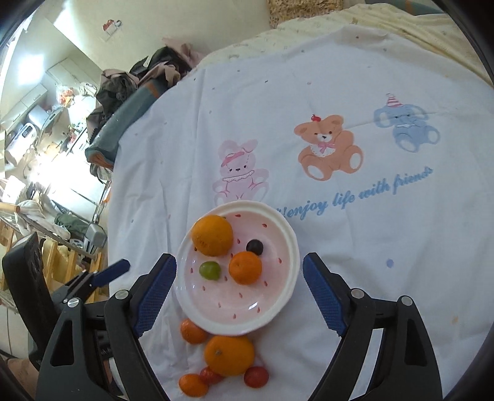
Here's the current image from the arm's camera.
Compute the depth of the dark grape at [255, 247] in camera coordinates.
about 256 mm
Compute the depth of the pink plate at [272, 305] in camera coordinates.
about 201 mm
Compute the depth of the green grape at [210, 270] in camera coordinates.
about 260 mm
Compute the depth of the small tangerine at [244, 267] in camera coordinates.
about 229 mm
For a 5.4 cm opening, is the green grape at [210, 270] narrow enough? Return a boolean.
true
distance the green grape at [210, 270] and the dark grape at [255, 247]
about 73 mm
